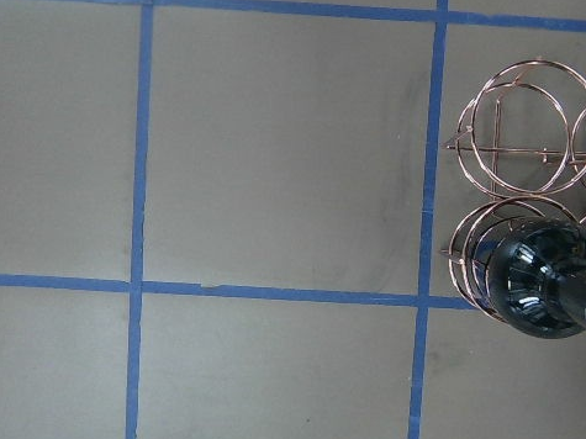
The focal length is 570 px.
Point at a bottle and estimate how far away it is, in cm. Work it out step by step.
Location: (547, 271)
Opposite edges: (562, 337), (574, 224)
Apparent size = sqrt((574 - 562)**2 + (337 - 224)**2) = 114 px
True size ~ 6.5 cm
Distance = focal length * true size / apparent size = 570 * 6.5 / 114 = 32.5 cm
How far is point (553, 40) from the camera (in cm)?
47.7
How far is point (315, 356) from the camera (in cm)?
49.5
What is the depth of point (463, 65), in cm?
47.7
